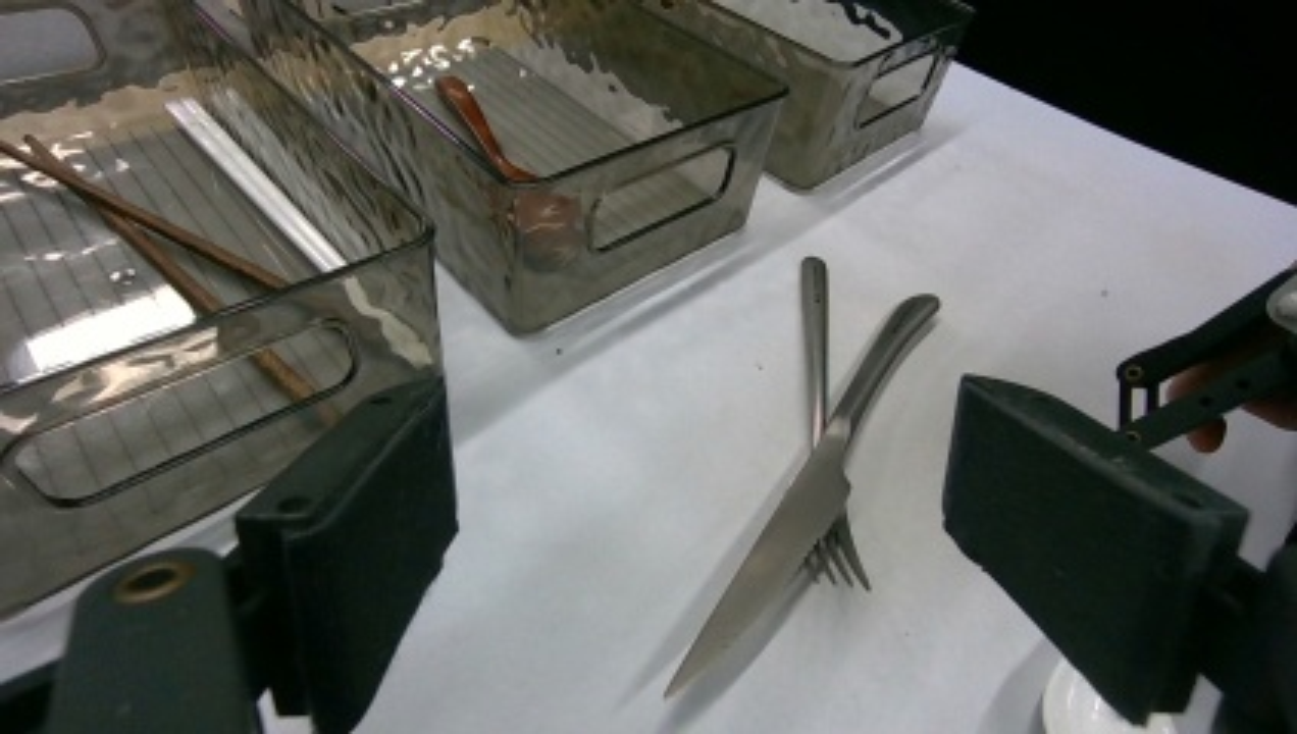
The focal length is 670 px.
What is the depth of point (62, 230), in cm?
28.6
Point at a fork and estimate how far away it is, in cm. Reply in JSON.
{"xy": [836, 555], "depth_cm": 23.0}
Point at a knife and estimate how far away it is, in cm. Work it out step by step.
Position in the image: (818, 493)
Opposite edges: (791, 490), (833, 515)
Apparent size = √((833 - 791)² + (515 - 490)²) = 49 px
Real size ≈ 1.7 cm
Depth = focal length × real size / apparent size = 670 × 1.7 / 49 = 23.2 cm
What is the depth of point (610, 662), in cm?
20.0
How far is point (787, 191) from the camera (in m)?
0.384
